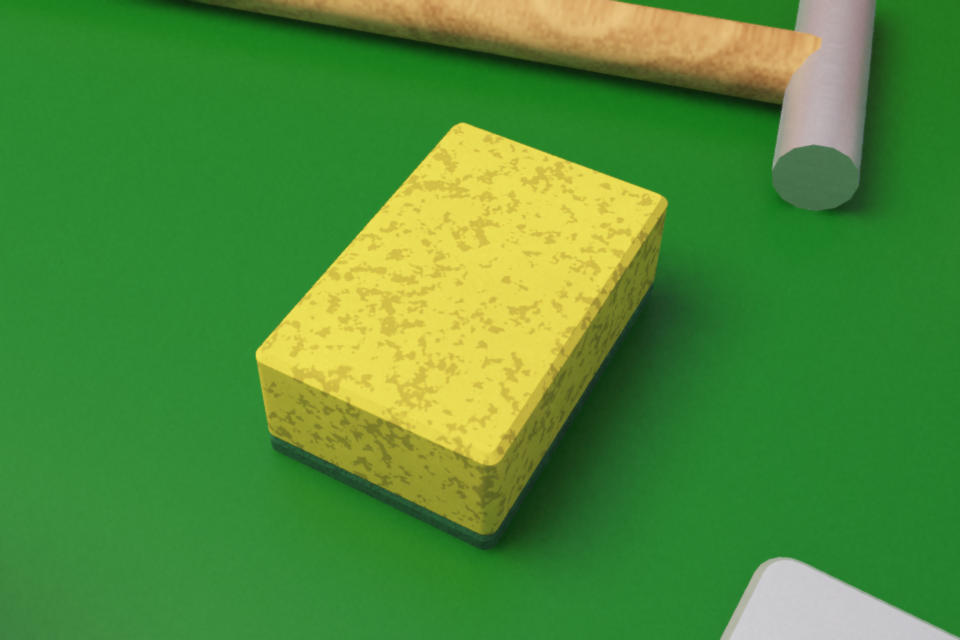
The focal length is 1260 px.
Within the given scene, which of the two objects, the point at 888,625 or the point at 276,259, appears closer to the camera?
the point at 888,625

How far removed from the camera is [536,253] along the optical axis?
0.333m

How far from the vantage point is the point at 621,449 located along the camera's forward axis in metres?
0.340

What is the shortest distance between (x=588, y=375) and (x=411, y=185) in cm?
7.2

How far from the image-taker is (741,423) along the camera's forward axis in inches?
13.66

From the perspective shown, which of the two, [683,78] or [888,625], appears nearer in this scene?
[888,625]

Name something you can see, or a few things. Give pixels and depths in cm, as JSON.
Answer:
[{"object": "sponge", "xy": [463, 331], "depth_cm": 31.5}]

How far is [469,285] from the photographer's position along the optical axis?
32.5cm

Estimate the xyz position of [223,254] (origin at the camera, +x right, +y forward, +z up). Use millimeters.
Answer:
(-79, 387, 20)

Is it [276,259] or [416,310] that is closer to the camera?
[416,310]

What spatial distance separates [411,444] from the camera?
30.0cm

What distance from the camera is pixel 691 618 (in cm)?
30.7

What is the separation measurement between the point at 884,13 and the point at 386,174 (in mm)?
208

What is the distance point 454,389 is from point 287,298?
0.302 feet

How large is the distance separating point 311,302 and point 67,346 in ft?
0.284

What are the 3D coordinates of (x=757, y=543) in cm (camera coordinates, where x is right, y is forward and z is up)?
(7.1, 32.1, -5.7)

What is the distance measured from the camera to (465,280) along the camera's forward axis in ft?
1.070

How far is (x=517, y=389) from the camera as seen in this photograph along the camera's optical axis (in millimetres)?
302
